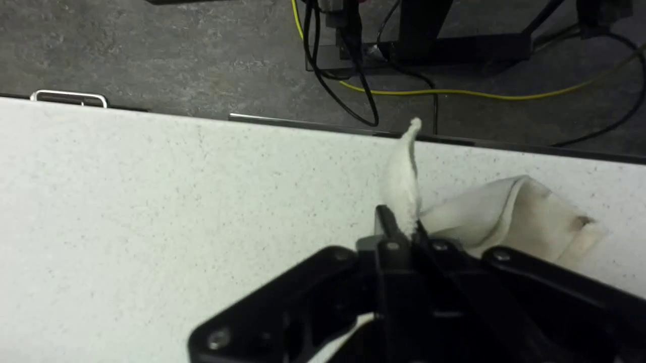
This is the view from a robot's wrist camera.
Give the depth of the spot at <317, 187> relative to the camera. 308 mm
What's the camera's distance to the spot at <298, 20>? 1177 mm
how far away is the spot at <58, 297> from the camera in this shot 374 mm
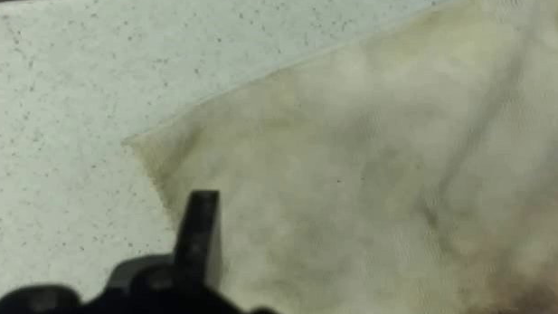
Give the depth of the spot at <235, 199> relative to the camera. 365 mm
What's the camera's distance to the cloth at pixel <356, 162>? 362 mm
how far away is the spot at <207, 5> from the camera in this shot 333 mm
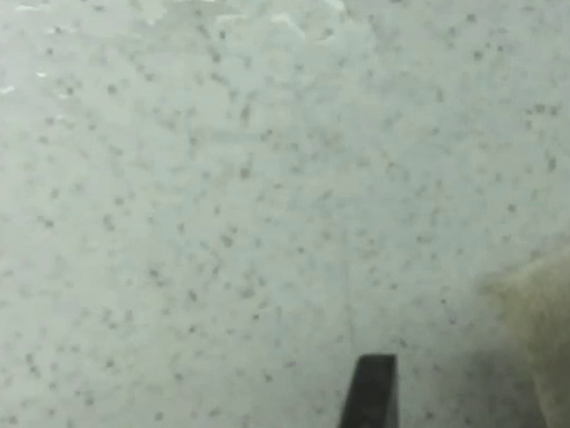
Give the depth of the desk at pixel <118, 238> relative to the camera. 200 mm
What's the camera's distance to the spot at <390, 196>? 193 mm
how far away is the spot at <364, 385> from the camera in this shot 140 mm
